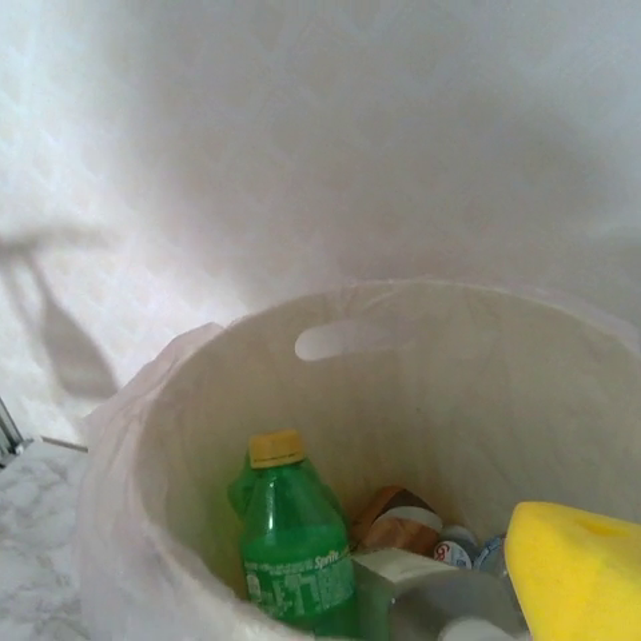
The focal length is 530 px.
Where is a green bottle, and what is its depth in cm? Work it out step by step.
Position in the image: (297, 564)
Edge pixels: (241, 547), (345, 529)
Apparent span = √((345 - 241)² + (547 - 529)²) = 106 px
Physical span ≈ 5.9 cm
Depth = focal length · physical span / apparent span = 530 · 5.9 / 106 = 29.5 cm
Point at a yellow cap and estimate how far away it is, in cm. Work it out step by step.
Position in the image: (277, 448)
Edge pixels: (250, 453), (301, 444)
Apparent span = √((301 - 250)² + (453 - 444)²) = 52 px
Physical span ≈ 3.0 cm
Depth = focal length · physical span / apparent span = 530 · 3.0 / 52 = 30.6 cm
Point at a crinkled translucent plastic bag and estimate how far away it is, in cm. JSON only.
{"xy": [484, 399], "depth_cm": 37.0}
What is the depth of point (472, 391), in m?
0.38
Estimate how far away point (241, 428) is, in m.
0.38
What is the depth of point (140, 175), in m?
0.46
